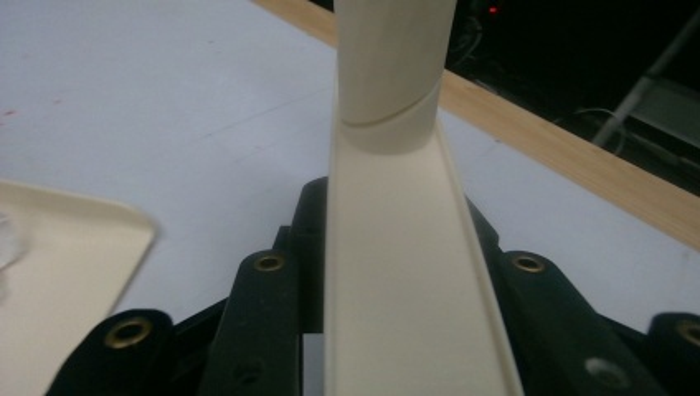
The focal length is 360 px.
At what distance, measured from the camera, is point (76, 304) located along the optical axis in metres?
0.136

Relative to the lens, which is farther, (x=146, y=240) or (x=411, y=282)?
(x=146, y=240)

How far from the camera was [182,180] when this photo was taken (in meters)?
0.186

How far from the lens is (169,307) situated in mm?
140

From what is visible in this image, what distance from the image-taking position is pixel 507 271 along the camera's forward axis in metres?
0.072

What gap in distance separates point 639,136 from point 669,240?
1.338 meters

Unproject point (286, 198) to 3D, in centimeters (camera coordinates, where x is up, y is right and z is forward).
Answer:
(0.0, -3.2, 18.7)

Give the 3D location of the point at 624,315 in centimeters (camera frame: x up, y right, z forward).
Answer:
(-5.4, 12.7, 16.3)

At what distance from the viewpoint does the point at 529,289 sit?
0.218 feet

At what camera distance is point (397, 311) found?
0.068 meters

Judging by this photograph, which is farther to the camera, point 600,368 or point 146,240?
point 146,240

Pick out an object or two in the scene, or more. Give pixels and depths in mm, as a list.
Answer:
- cream brush handle (405, 273): 74 mm

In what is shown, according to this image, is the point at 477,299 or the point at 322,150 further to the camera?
the point at 322,150

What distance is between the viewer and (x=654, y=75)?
1.118m

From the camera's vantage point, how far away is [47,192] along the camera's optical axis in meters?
0.170

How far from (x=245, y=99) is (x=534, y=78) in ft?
5.050

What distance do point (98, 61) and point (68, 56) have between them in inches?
0.77

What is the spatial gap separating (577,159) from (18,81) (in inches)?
15.25
